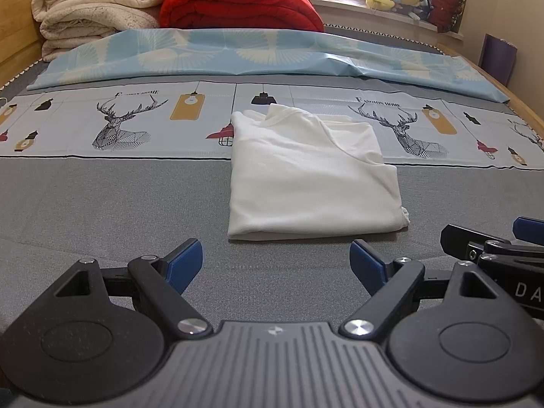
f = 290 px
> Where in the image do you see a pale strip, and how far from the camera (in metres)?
[133, 122], 0.531 meters
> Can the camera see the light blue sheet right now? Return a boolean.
True
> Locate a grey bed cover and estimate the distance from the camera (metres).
[95, 202], 0.363 meters
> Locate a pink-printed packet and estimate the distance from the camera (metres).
No pink-printed packet visible
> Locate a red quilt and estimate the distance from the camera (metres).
[240, 6], 0.805 meters
